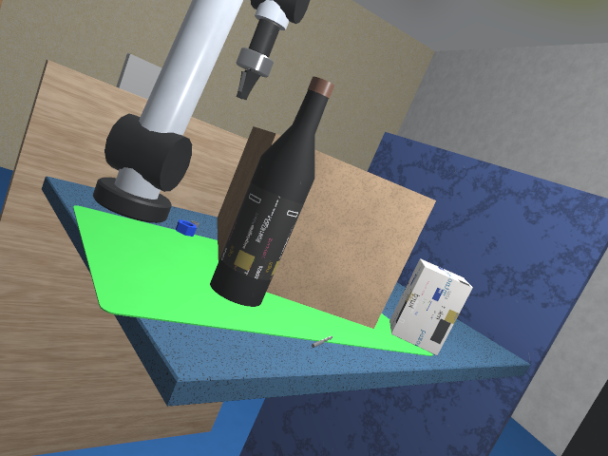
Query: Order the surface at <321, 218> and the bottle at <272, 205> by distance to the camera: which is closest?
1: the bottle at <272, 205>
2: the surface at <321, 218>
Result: 1
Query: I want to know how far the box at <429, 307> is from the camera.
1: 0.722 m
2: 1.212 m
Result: 1
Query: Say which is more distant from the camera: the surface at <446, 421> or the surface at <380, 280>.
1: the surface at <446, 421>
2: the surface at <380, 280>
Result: 1
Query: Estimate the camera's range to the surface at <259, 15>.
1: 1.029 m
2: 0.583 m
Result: 1
